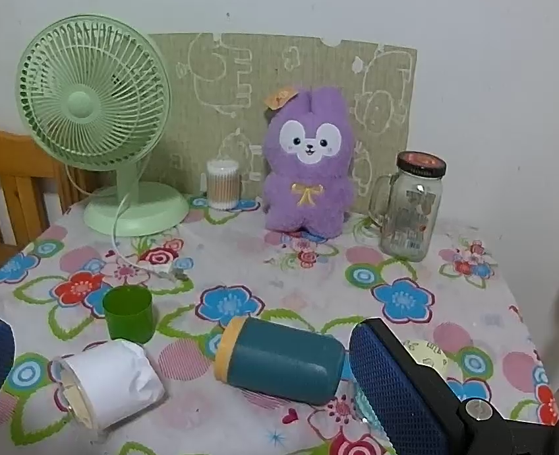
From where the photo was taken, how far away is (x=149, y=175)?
2.381 ft

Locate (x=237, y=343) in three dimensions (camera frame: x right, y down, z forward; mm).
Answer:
(-33, 100, 341)

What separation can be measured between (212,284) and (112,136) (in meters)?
0.23

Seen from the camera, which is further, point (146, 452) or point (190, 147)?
point (190, 147)

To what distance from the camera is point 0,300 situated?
41.3 centimetres

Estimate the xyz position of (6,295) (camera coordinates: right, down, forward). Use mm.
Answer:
(-338, 92, 422)

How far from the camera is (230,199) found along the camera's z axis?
2.252 ft

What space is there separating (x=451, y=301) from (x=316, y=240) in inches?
8.85

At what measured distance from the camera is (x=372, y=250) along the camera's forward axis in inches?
23.72

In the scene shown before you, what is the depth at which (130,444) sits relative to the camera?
0.29m

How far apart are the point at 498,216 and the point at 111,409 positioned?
70.2 cm

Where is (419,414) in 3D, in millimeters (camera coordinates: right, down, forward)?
(34, 42, 82)

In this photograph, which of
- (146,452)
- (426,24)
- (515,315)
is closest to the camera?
(146,452)

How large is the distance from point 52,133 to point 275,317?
37.4 cm

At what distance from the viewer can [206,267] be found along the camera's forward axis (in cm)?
53.3

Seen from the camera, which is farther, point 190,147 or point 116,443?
point 190,147

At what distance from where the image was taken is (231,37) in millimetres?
600

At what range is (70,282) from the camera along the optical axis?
46.9 cm

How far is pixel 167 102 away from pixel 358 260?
13.34 inches

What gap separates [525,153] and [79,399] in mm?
760

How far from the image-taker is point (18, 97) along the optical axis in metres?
0.45

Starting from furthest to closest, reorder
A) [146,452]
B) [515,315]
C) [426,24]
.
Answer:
[426,24], [515,315], [146,452]

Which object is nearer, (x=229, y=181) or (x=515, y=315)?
(x=515, y=315)
